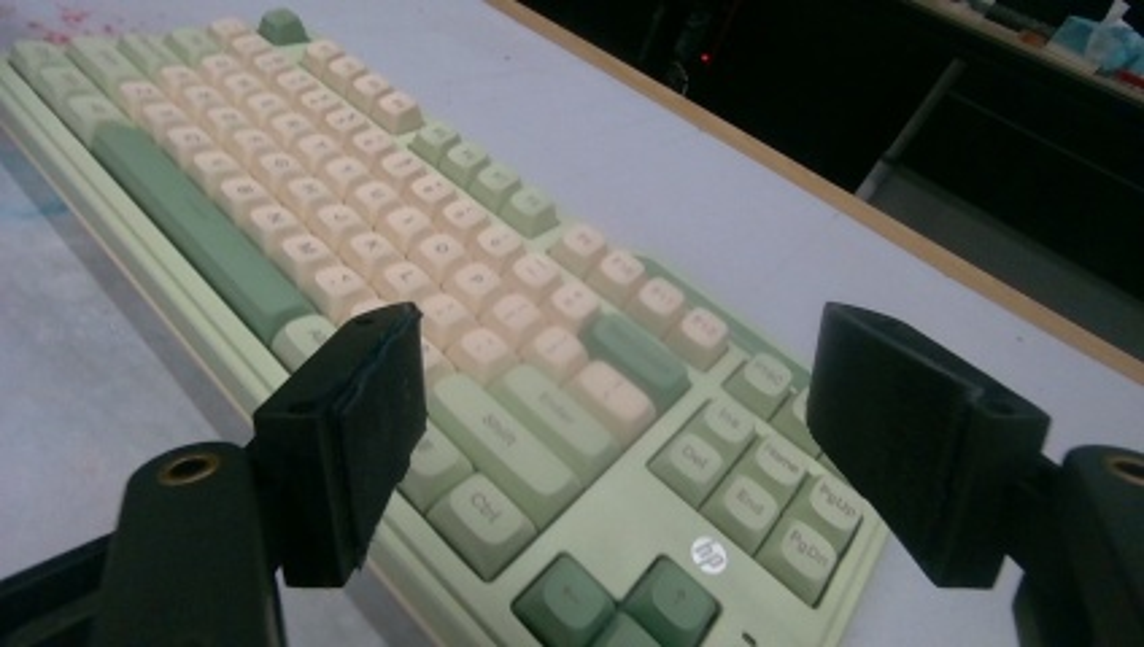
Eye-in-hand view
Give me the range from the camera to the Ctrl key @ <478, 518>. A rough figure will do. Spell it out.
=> Six inches
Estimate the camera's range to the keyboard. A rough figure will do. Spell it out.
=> Six inches
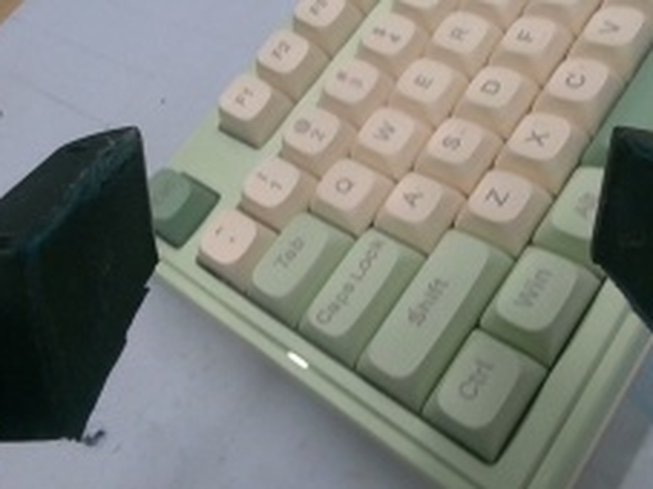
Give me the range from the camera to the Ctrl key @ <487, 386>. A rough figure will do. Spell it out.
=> Five inches
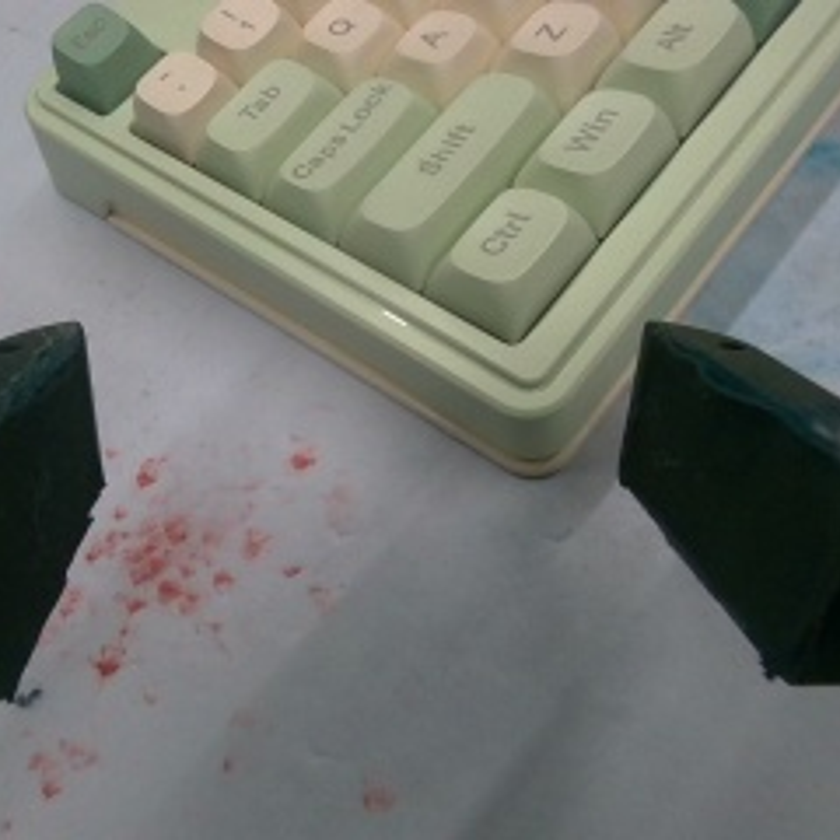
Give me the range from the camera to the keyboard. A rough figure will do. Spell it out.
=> Five inches
